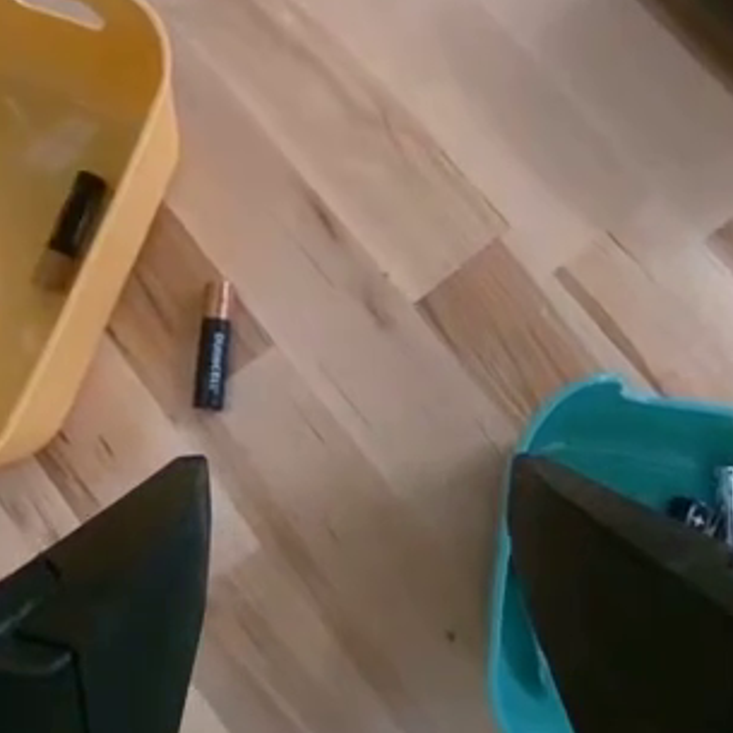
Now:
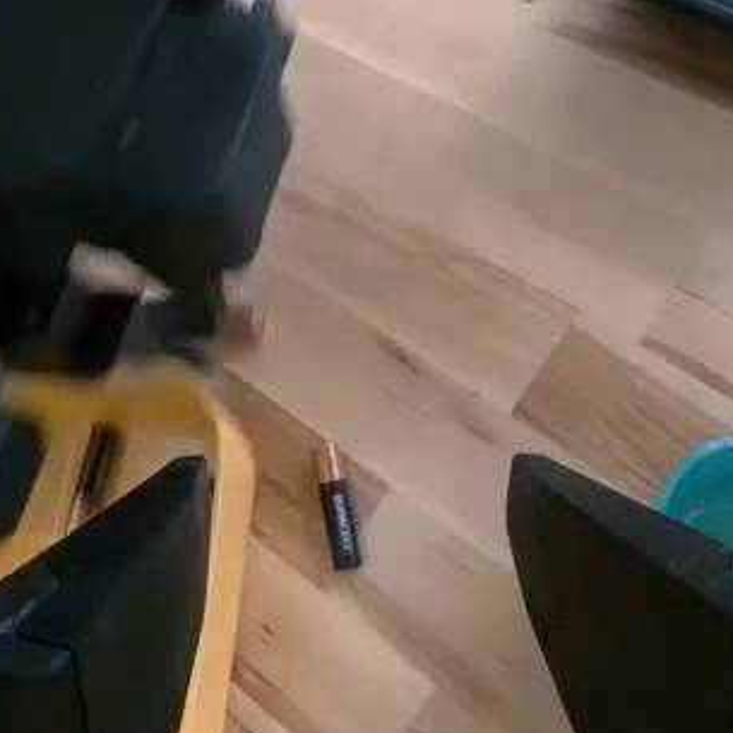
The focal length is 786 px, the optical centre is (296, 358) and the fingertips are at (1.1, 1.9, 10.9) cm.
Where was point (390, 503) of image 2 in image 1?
[270, 358]
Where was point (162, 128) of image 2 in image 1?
out of view
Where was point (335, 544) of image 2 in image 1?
[201, 381]
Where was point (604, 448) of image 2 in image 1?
[490, 363]
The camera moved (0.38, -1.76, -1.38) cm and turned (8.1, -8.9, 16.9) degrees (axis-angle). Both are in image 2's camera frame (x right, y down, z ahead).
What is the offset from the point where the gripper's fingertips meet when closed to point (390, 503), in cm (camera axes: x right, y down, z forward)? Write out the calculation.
In image 1: (270, 358)
Lens distortion: small
Corrected for the turn = (270, 358) rotated by (-8.1, 8.9, -16.9) degrees = (409, 458)
Shift in y = 458 - 503 = -45 px
Pixels from centre = 458 - 358 = 100 px
Depth = (focal length * move down - pixels from centre * move ahead) / shift = (786 * (-1.76) - 100 * (-1.38)) / (-45) = (-1383.36 - (-138)) / (-45) = -1245.36 / (-45) = 27.7 cm
Right of the camera = (x - centre x) * depth / focal length = (390 - 296) * 27.7 / 786 = 3.3 cm
Down from the camera = (y - centre y) * depth / focal length = (503 - 358) * 27.7 / 786 = 5.1 cm
Offset = (right, down, depth) - fingertips = (3.3, 5.1, 27.7) - (1.1, 1.9, 10.9) = (2.2, 3.2, 16.8) cm
Would the fingertips close on that exact spot? no
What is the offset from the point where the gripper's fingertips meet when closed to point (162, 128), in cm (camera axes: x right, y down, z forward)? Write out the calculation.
In image 1: out of view, so can't triangulate
Depth ~ 15.5 cm
Right of the camera = (x - centre x) * depth / focal length = (162 - 296) * 15.5 / 786 = -2.6 cm
Down from the camera = (y - centre y) * depth / focal length = (128 - 358) * 15.5 / 786 = -4.5 cm
Offset = (right, down, depth) - fingertips = (-2.6, -4.5, 15.5) - (1.1, 1.9, 10.9) = (-3.7, -6.4, 4.6) cm
Would the fingertips close on that exact spot? no
